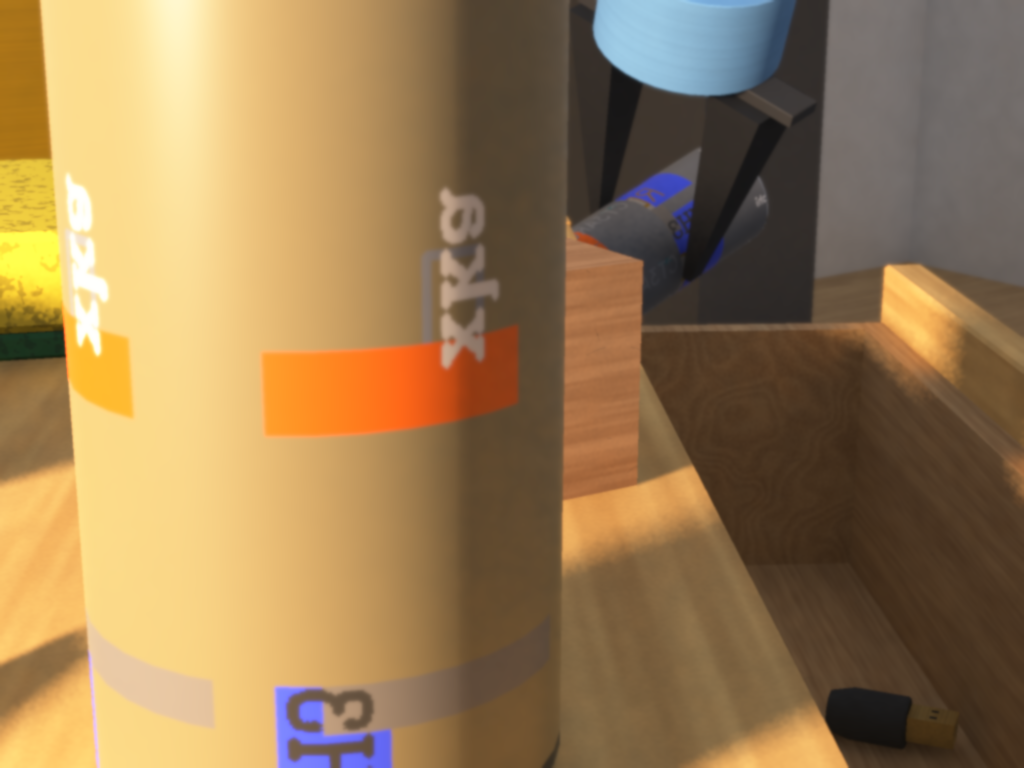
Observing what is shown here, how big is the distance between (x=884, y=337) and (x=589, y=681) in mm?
318

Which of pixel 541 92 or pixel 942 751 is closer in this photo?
pixel 541 92

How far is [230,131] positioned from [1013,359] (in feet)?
1.02

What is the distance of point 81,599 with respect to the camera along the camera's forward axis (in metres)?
0.24

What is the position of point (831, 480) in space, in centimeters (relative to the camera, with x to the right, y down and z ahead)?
(10.3, 3.1, 53.8)

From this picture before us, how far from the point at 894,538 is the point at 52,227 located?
26.2 cm

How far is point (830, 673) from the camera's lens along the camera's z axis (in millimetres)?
469

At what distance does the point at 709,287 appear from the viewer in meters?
1.63

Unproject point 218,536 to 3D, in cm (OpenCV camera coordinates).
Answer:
(-2.8, 1.5, 16.0)

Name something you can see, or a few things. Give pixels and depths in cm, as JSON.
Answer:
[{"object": "plug", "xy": [888, 719], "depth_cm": 42.2}]

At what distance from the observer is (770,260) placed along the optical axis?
1676 millimetres

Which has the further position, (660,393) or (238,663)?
(660,393)

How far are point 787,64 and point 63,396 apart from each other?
1371mm

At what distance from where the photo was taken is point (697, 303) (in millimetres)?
1629

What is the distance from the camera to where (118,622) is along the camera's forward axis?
0.561 ft

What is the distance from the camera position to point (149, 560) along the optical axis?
165 mm

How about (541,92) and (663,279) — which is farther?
(663,279)

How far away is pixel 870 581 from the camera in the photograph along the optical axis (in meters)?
0.52
